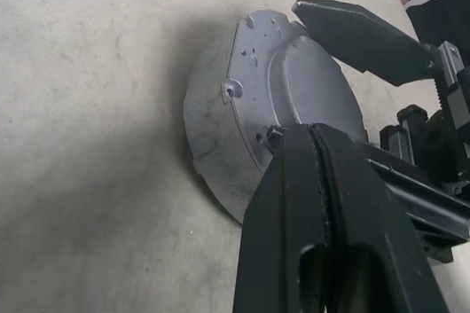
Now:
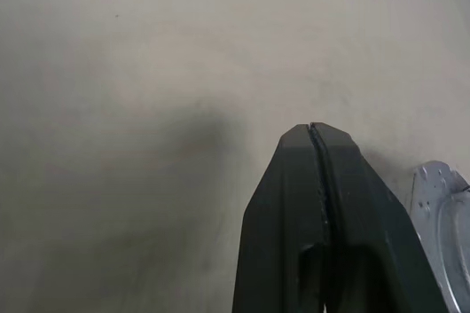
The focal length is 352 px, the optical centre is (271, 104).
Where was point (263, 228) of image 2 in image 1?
on the gripper
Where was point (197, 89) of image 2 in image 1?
out of view
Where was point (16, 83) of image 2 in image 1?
out of view
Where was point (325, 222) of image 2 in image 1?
on the gripper
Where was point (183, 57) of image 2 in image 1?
out of view
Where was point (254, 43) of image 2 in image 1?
out of view
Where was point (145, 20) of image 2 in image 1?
out of view
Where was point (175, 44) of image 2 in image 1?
out of view
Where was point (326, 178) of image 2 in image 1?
on the gripper
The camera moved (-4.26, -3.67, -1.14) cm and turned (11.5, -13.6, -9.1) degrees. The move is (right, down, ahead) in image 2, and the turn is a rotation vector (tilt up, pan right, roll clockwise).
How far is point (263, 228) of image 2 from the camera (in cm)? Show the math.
Same point in image 1: it moves with the camera, so can't triangulate
Estimated depth ~ 6.2 cm
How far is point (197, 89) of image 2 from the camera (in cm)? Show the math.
Same point in image 1: out of view, so can't triangulate
Estimated depth ~ 13.1 cm
